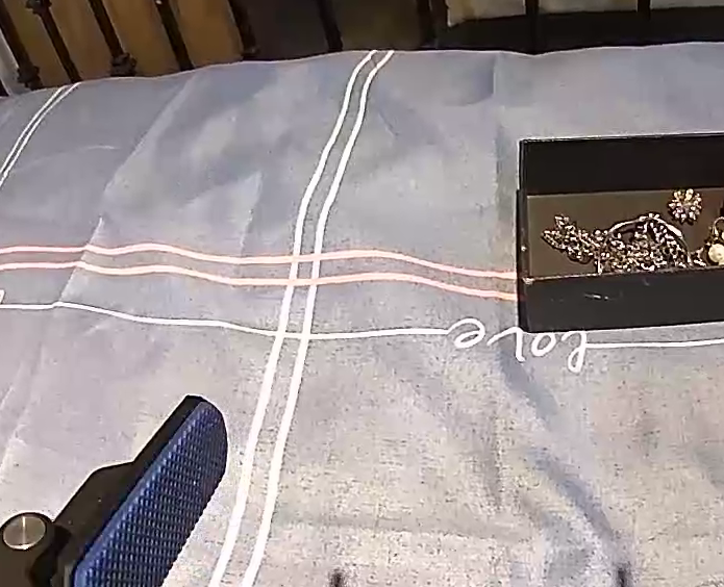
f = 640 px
What's the depth of the shallow black rectangular box near x=705, y=303 in this frame? A rough figure will do. Use a full sentence. The z-distance from the camera to the shallow black rectangular box near x=705, y=303 is 10 inches.
Find the distance between pixel x=172, y=194 and the grey checked bedsheet near x=174, y=345. A rough figure will do. Use a full sentence. The distance of pixel x=172, y=194 from the grey checked bedsheet near x=174, y=345 is about 5 inches.
depth from camera for pixel x=522, y=300
A rough figure will do. Use a full sentence. From the viewpoint of this photo, pixel x=522, y=300 is 11 inches away.
Measured from the camera, is the grey checked bedsheet near x=174, y=345 farther than pixel x=184, y=433? yes
Estimate how far from the lens pixel x=193, y=504 is. A rough figure will do. Use a full sentence. As far as I can tell, pixel x=193, y=504 is 4 inches from the camera.
